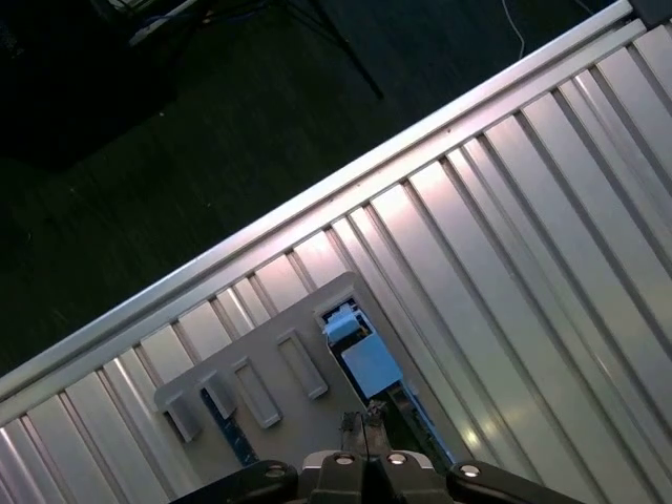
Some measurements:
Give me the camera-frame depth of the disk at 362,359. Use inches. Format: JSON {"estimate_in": 8.1}
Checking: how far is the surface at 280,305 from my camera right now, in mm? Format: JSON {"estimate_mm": 363}
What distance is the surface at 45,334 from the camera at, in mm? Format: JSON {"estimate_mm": 1148}
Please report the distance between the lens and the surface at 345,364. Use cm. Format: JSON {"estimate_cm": 20.8}
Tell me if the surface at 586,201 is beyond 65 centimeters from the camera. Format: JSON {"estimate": false}
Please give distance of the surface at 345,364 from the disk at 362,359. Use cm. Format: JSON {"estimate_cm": 0.9}
